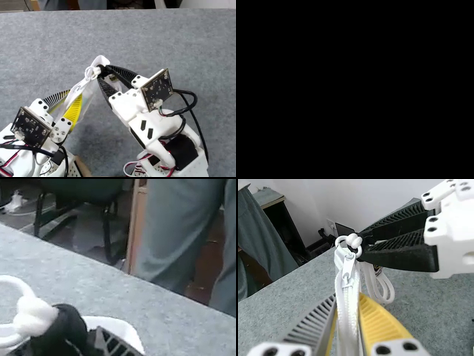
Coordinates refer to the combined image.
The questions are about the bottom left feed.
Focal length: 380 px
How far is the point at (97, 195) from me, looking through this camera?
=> 1.589m
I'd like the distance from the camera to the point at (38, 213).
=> 1.840m
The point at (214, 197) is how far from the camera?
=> 0.824m
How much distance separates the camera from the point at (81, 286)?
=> 0.540m
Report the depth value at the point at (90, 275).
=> 0.563m
